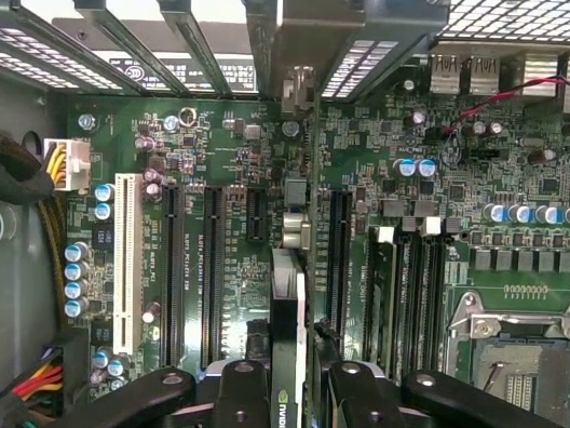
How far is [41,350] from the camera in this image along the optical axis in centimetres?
19.9

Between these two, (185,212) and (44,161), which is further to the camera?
(185,212)

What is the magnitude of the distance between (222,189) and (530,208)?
15.2cm

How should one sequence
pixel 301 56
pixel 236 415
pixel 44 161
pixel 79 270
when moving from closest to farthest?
pixel 236 415 → pixel 301 56 → pixel 44 161 → pixel 79 270

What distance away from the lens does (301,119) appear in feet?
0.678

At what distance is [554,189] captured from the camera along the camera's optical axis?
0.212 m

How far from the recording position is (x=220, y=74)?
0.163 metres

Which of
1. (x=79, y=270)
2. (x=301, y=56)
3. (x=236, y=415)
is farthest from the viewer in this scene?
(x=79, y=270)

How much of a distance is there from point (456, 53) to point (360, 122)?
2.01 inches

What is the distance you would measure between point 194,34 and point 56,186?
10.1cm

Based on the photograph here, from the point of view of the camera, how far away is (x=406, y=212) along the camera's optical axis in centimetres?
21.1

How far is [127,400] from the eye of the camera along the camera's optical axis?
89 mm

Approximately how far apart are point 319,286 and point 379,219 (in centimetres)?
4.4

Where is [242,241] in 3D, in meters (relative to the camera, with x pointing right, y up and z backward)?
(-0.021, -0.014, -0.211)

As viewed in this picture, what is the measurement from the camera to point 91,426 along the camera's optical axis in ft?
0.263

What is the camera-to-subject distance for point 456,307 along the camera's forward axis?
21.6 centimetres

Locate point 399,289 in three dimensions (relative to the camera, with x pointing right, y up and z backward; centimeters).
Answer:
(5.7, -3.7, -21.3)

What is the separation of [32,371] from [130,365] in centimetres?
4.6

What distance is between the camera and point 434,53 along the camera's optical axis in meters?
0.184

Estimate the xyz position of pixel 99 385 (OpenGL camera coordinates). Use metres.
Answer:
(-0.093, -0.086, -0.212)

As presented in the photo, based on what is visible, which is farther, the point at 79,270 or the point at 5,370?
the point at 79,270

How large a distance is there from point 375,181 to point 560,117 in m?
0.096

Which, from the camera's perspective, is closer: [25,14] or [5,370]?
[25,14]
